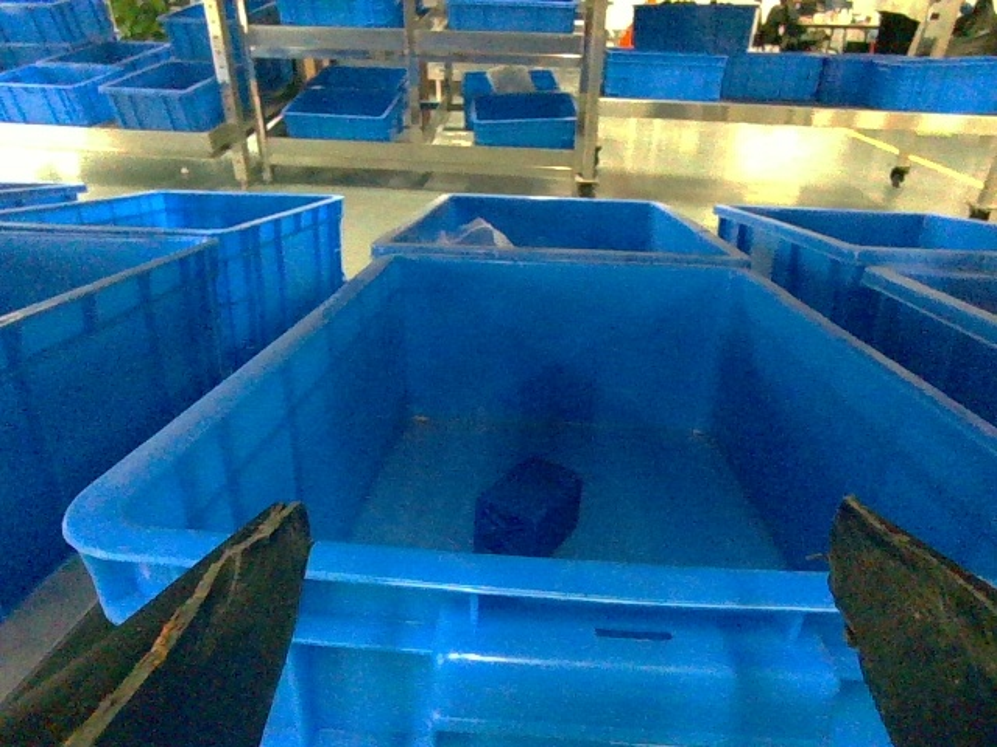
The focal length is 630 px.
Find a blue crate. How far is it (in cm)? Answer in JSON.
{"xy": [594, 232], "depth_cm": 97.8}
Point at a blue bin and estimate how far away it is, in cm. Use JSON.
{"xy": [815, 252], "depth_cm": 63.7}
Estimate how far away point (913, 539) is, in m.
0.086
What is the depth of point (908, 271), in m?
0.546
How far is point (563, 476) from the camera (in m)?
0.424
